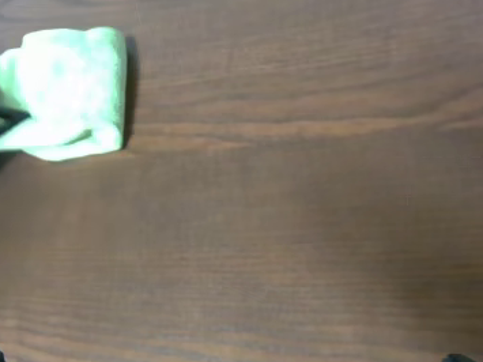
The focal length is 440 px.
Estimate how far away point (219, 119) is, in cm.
38.3
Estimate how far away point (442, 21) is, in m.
0.363
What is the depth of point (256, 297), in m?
0.308
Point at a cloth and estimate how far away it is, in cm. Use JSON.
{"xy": [56, 78], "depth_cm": 41.1}
